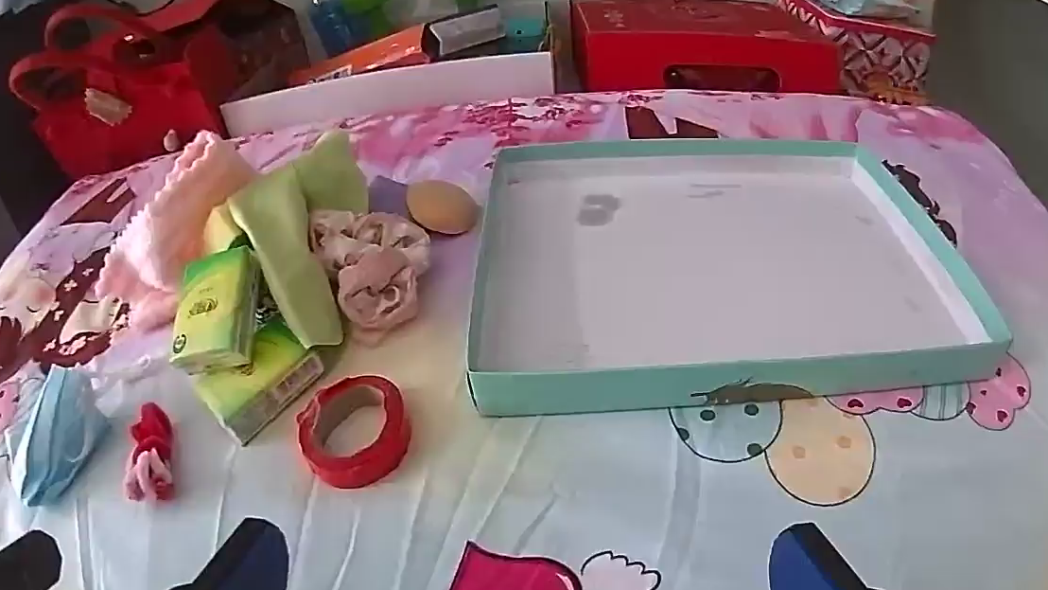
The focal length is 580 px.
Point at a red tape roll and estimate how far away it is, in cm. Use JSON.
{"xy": [358, 470], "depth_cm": 24.8}
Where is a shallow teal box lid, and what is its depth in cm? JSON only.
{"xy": [642, 273], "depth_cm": 33.8}
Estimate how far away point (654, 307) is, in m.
0.317
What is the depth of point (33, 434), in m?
0.244
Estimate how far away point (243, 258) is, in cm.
28.7
